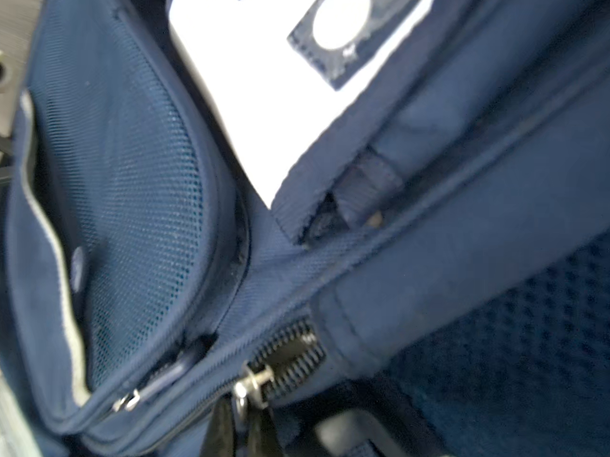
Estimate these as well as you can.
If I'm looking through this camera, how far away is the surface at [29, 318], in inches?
Maybe 6.4 in.
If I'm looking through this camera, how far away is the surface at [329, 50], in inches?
Maybe 3.4 in.
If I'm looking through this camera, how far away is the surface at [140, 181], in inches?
Maybe 4.6 in.
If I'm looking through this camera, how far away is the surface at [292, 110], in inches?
Maybe 3.6 in.
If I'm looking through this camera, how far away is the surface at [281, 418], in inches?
Maybe 4.2 in.
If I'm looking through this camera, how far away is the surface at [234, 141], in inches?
Maybe 4.1 in.
